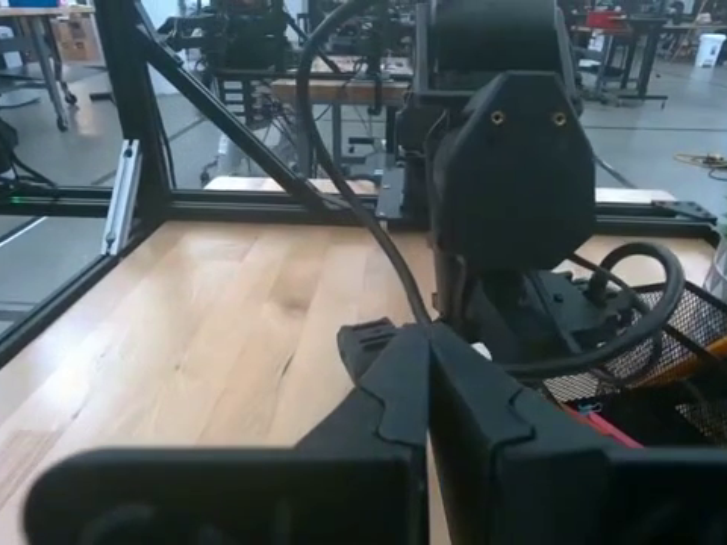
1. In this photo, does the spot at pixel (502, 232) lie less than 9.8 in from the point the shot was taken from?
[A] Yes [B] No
A
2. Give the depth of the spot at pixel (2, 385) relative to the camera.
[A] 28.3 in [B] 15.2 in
B
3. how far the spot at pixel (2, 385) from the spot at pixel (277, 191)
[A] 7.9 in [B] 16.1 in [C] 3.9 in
B
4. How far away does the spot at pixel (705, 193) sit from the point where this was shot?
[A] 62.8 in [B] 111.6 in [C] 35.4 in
B
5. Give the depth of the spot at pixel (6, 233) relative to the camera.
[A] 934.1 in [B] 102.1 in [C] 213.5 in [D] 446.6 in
B
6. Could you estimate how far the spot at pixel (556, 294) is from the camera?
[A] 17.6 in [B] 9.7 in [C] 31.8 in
B
